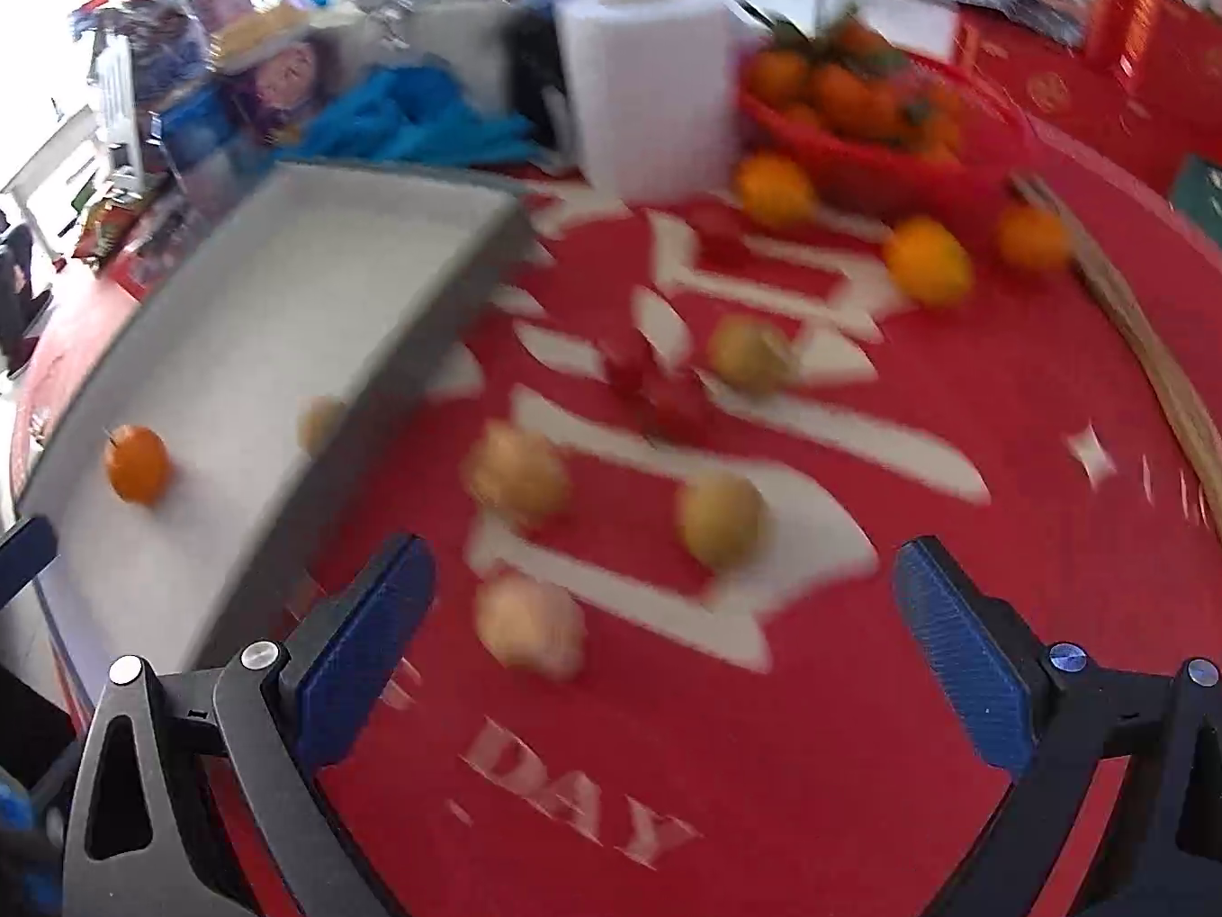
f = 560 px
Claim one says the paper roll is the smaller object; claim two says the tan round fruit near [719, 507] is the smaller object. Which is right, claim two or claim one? Claim two
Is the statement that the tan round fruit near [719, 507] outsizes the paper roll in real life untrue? Yes
